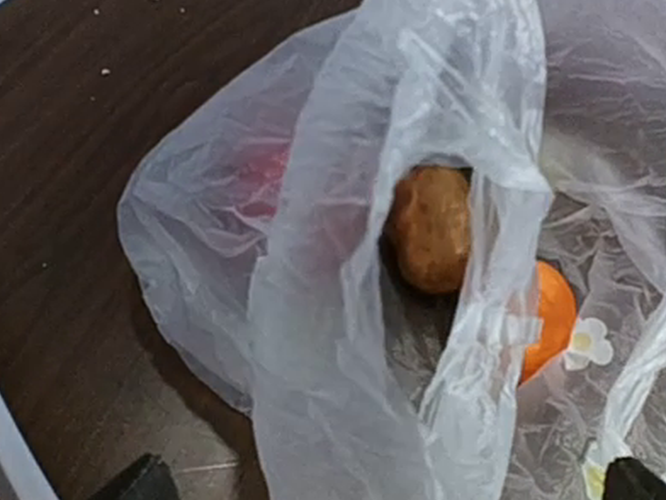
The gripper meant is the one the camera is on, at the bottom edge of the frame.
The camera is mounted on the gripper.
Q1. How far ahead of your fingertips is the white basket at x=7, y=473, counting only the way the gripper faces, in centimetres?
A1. 4 cm ahead.

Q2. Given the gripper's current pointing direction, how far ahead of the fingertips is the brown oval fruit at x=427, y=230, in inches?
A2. Approx. 10 in.

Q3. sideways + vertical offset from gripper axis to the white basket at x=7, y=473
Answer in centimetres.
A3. It's 14 cm left and 7 cm down in the gripper's frame.

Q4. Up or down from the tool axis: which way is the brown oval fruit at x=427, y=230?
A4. It's down in the gripper's frame.

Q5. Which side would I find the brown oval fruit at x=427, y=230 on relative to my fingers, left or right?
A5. Right, I think.

